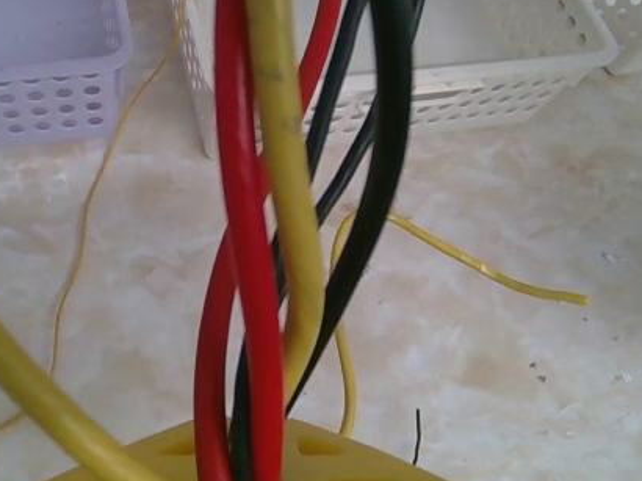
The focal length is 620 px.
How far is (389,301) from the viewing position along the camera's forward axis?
36.9 centimetres

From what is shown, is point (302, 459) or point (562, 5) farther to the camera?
point (562, 5)

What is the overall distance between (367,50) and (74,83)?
224mm

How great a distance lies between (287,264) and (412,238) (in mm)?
340

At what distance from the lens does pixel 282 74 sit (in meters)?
0.051

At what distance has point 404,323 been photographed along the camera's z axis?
366 mm

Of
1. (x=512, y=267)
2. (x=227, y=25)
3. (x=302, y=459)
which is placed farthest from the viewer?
(x=512, y=267)

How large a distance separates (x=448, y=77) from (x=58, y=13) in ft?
0.851

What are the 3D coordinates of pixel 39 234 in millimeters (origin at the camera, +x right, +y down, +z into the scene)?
(-158, -3, 330)

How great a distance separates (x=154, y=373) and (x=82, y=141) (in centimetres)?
15.0

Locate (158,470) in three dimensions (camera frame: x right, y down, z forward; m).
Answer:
(-0.019, 0.027, 0.072)

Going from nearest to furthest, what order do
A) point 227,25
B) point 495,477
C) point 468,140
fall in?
point 227,25 < point 495,477 < point 468,140

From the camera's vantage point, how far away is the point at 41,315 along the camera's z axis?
0.312 m

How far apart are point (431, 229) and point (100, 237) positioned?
202 mm

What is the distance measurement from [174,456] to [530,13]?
439 millimetres

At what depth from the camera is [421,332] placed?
14.40 inches

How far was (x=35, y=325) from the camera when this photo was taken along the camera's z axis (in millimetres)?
309

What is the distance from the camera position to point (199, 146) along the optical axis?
15.02 inches

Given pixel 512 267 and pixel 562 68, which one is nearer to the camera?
pixel 562 68

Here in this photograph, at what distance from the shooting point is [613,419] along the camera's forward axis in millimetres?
374

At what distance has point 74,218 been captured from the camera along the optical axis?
13.37 inches

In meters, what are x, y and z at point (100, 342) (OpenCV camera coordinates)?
(-0.116, 0.054, 0.315)

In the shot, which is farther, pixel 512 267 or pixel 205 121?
pixel 512 267
